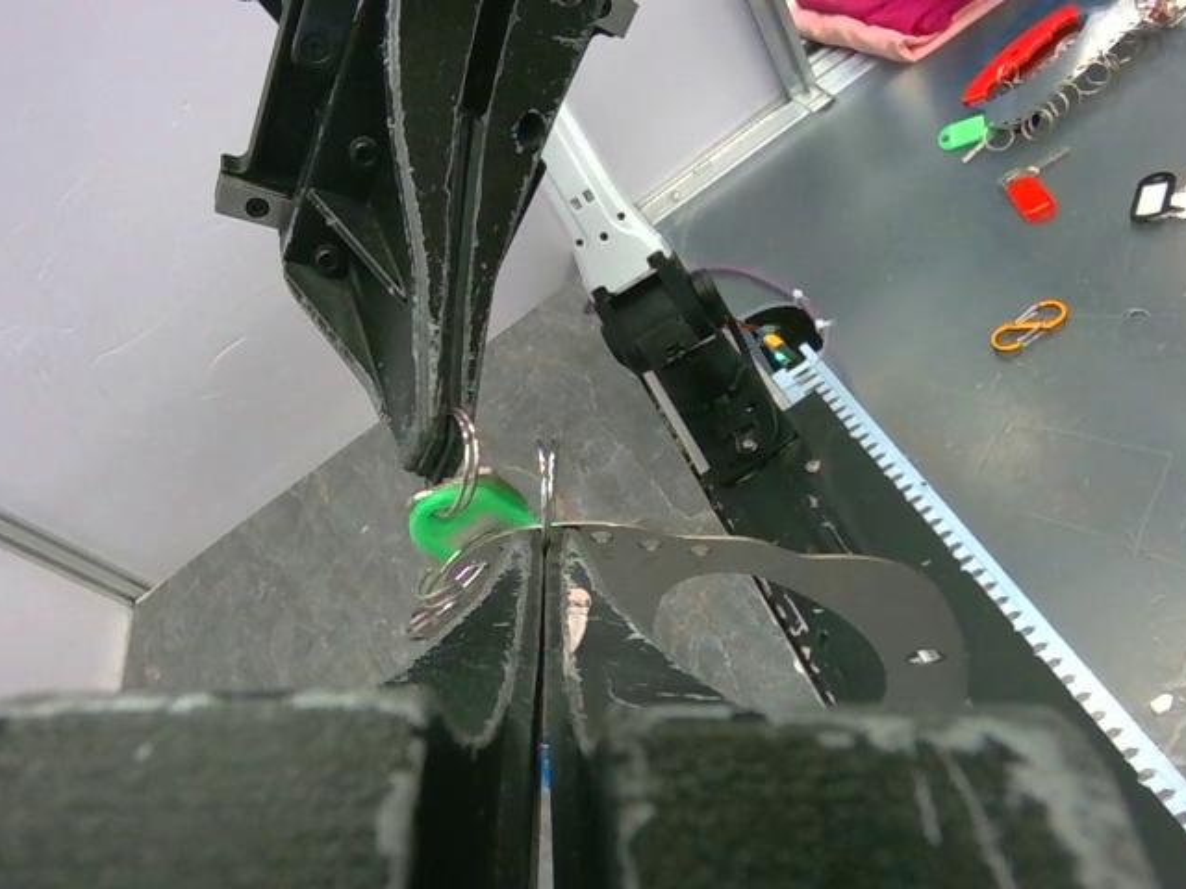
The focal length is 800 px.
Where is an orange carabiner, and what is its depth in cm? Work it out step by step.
Pixel: (1020, 332)
Opposite edges: (995, 347), (1063, 304)
Span in the image = √((1063 − 995)² + (347 − 304)²) = 80 px
Physical span ≈ 5.3 cm
Depth = focal length × physical span / span in the image = 800 × 5.3 / 80 = 53.0 cm
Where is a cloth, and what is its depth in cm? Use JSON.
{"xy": [884, 41], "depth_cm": 78.0}
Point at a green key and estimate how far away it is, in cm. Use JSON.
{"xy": [495, 513], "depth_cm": 17.4}
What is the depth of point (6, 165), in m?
0.713
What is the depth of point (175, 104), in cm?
71.7
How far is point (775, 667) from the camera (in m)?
0.520
